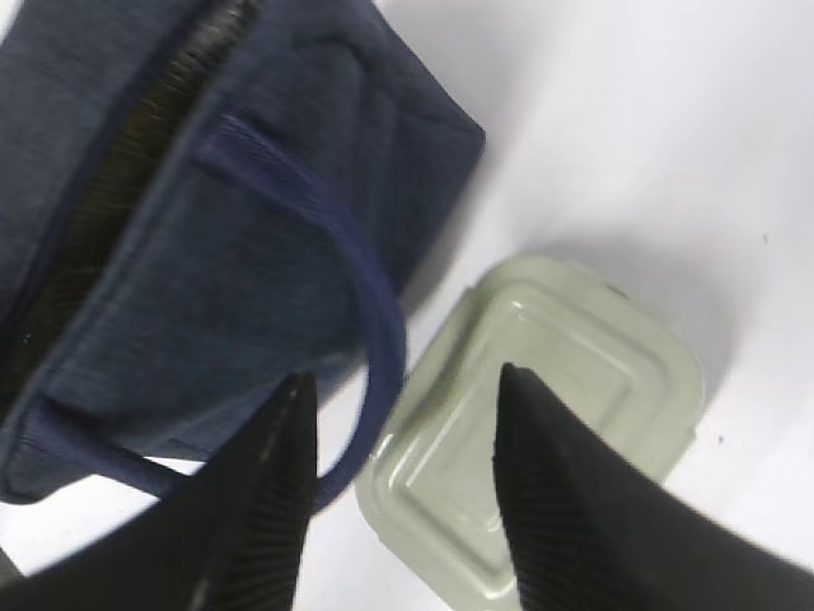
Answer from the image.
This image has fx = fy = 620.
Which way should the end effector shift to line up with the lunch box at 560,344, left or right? Right, that's it.
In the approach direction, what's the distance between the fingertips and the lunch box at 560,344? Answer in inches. Around 5.2in to go.
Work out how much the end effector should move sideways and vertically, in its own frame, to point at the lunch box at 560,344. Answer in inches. Move 2.7in right and 2.4in down.
